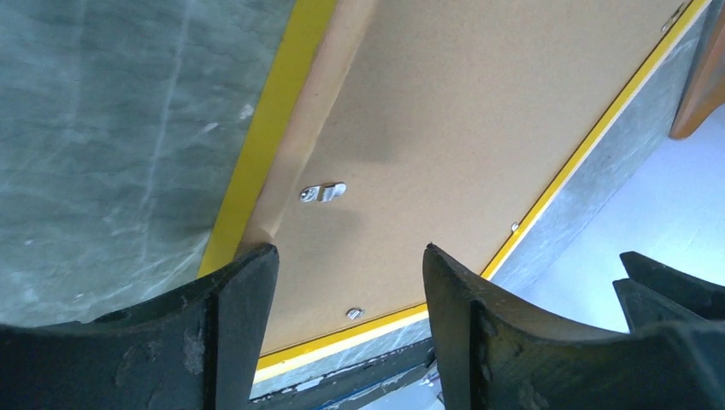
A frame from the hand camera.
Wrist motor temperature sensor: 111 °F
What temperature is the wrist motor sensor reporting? The wrist motor sensor reads 111 °F.
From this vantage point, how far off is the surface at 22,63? 8.6 centimeters
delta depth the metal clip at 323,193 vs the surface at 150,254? 2.4 centimeters
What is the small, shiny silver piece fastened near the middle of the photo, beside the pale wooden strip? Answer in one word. Clip
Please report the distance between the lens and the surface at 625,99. 32.2 centimeters
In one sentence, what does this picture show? An open black gripper is above a flat brown board with yellow edging and small metal clips, lying on a mottled grey surface.
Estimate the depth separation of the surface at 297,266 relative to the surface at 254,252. 6.0 centimeters
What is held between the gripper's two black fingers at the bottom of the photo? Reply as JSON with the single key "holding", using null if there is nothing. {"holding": null}
